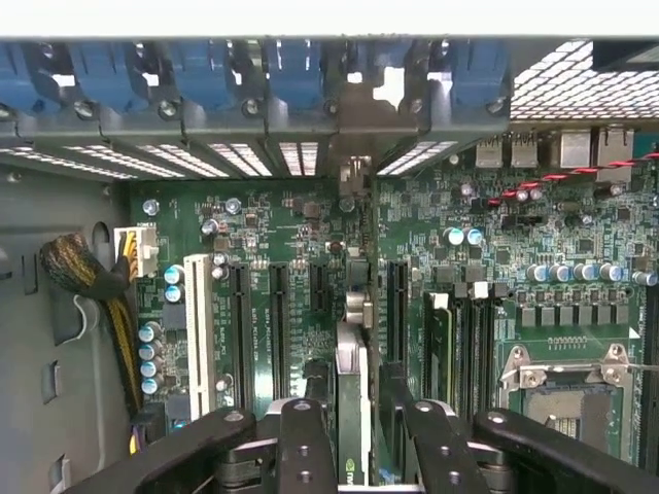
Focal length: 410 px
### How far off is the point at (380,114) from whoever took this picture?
Approx. 10.3cm.

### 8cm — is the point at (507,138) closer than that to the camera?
No.

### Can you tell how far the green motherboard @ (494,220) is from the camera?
Approx. 21.4cm.

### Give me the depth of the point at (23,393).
Approx. 13.8cm.

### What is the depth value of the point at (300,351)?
Approx. 21.4cm.

